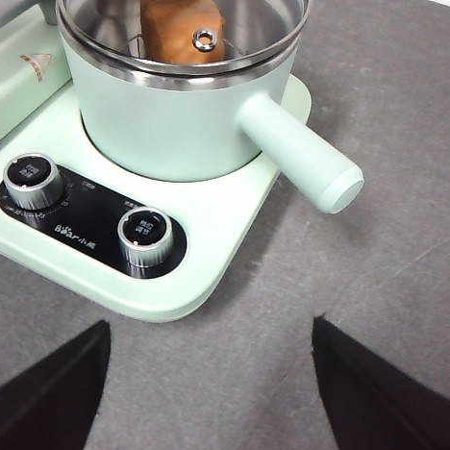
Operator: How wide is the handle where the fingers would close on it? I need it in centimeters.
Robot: approximately 2.9 cm
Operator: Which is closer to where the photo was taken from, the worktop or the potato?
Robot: the potato
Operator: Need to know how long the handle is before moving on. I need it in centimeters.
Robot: approximately 8.6 cm
